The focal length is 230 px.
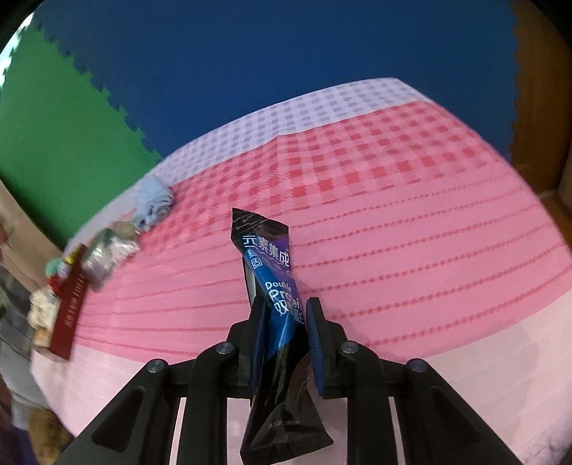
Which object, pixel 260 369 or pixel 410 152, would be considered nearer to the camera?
pixel 260 369

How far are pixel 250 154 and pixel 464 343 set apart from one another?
0.323m

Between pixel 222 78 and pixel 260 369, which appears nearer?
pixel 260 369

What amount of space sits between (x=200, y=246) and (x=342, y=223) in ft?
0.475

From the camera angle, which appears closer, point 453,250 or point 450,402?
point 450,402

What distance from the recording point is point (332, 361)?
72 mm

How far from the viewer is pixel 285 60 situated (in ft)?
1.143

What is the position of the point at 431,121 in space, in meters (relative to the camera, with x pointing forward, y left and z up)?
(0.206, -0.167, 0.131)

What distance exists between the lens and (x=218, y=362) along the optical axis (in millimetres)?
71

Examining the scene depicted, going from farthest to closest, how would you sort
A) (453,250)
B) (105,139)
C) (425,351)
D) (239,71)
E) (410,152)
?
(105,139)
(239,71)
(410,152)
(453,250)
(425,351)

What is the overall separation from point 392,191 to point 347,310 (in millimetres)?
103

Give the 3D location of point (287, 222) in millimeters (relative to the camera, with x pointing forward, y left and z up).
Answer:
(197, -1, 9)

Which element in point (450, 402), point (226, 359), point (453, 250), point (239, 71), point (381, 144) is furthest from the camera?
point (239, 71)

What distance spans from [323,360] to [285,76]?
0.463m

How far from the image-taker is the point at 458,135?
0.578 ft

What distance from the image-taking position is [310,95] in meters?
0.372

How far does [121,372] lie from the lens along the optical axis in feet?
0.535

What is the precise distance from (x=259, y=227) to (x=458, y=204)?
0.150 meters

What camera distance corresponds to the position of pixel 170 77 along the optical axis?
1.167ft

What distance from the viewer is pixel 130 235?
0.292 m

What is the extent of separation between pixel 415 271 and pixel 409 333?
1.54 inches

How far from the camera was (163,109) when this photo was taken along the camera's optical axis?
41.4cm

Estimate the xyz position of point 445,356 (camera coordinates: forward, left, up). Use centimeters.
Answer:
(8.8, -8.6, -6.5)
